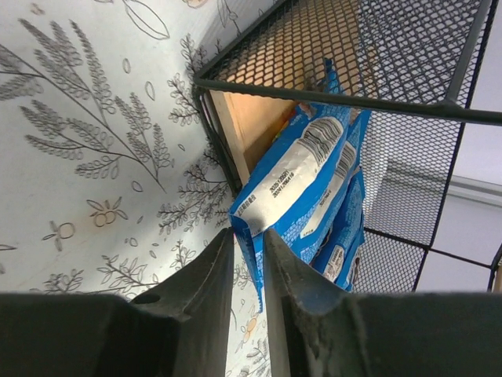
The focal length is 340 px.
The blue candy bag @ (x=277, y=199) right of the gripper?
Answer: Yes.
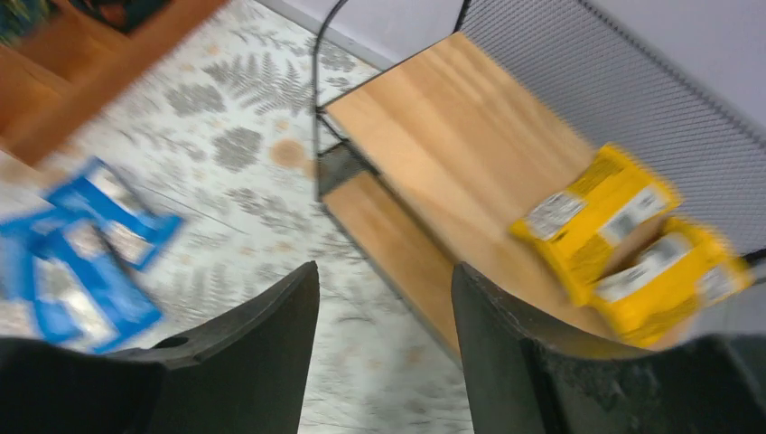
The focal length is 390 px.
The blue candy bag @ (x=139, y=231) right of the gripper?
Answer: No.
